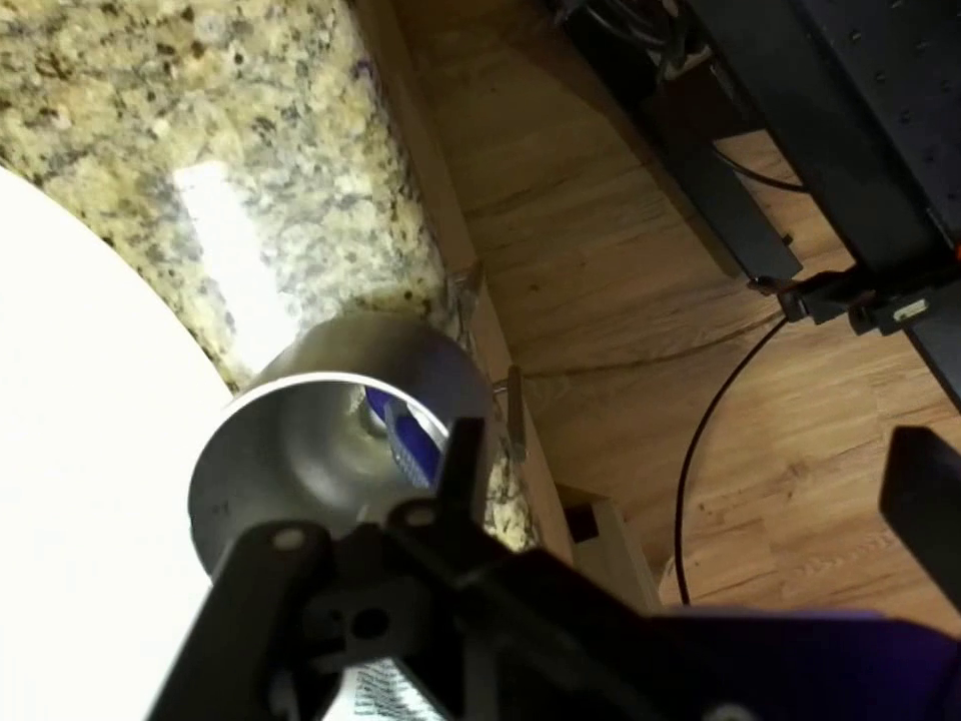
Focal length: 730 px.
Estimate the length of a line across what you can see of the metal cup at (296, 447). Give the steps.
Actual span ≈ 9.8 cm
Opposite edges: (188, 503), (471, 359)
Apparent span = √((471 - 188)² + (503 - 359)²) = 318 px
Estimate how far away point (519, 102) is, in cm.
114.1
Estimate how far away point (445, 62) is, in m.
1.12
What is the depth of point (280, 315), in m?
0.30
